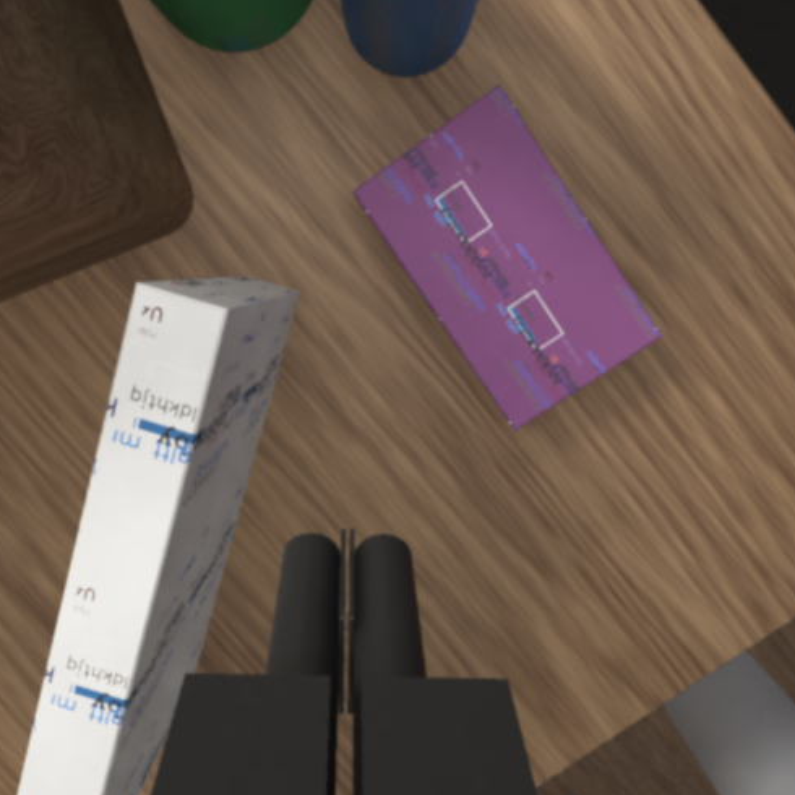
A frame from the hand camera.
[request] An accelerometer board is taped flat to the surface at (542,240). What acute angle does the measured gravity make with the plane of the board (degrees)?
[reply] 90
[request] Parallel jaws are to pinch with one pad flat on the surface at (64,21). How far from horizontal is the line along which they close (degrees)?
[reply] 0
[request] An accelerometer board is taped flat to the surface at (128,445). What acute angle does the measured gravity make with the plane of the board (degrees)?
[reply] 90
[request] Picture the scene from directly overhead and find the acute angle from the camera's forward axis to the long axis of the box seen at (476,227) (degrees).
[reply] 31
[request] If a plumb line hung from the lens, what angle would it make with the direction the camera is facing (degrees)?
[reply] 10
